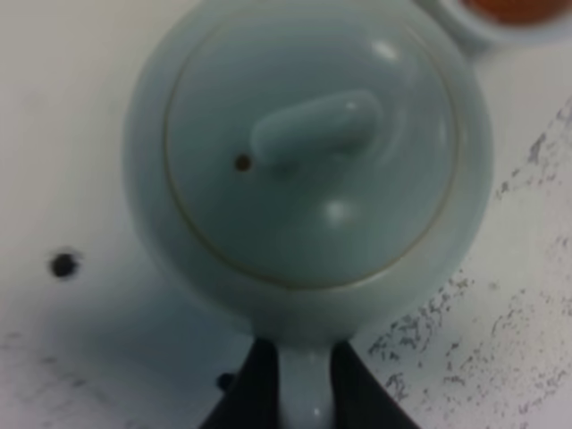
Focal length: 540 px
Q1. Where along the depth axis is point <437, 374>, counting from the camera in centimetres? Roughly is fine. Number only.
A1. 19

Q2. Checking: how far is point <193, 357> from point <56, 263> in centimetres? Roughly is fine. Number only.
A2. 6

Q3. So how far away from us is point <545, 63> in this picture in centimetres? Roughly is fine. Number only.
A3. 18

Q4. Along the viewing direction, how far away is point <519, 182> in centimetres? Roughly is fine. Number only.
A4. 19

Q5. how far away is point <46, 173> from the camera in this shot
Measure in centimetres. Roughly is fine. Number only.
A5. 19

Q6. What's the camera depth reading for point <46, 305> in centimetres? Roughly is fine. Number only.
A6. 19

